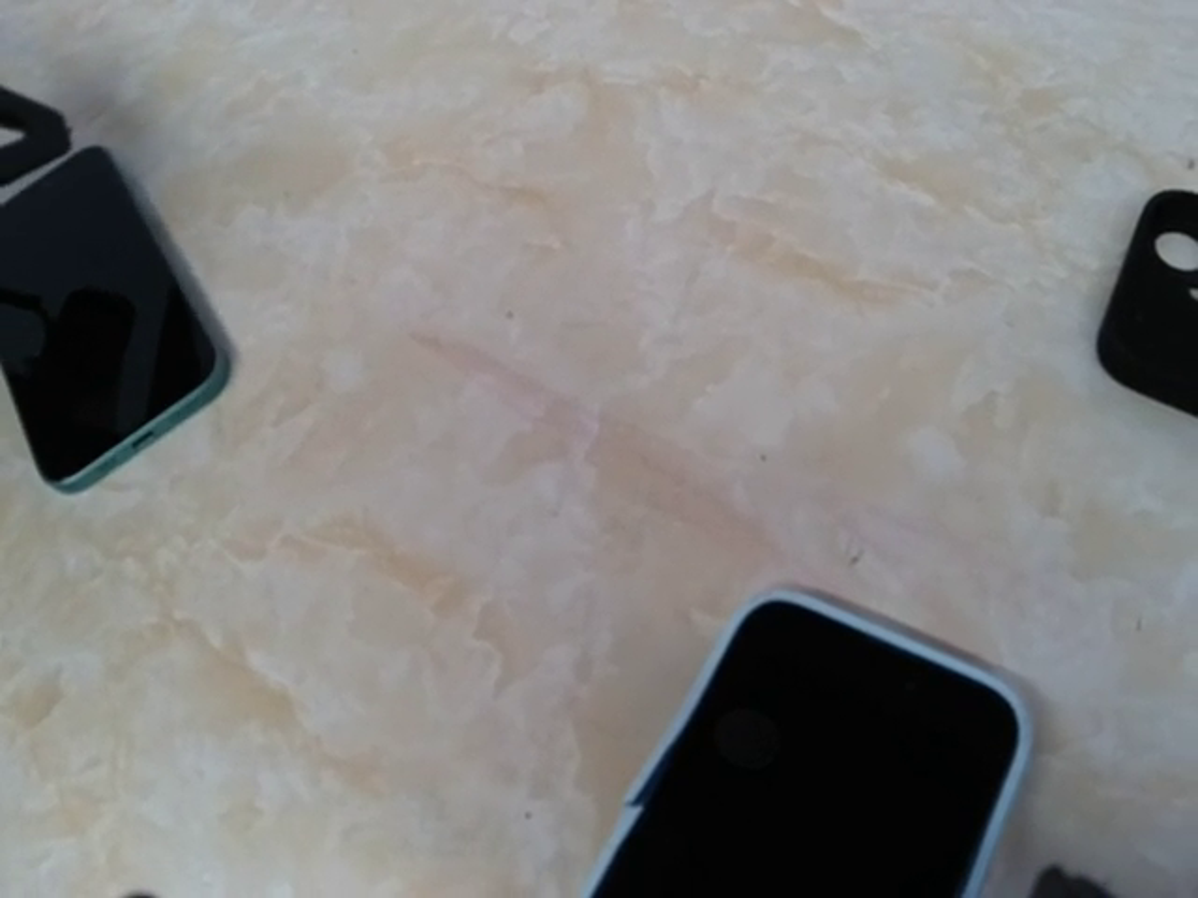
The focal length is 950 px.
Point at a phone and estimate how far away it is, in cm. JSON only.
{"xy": [837, 756], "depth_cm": 20.3}
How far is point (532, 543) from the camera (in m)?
0.25
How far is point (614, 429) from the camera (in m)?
0.26
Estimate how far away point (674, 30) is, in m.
0.34
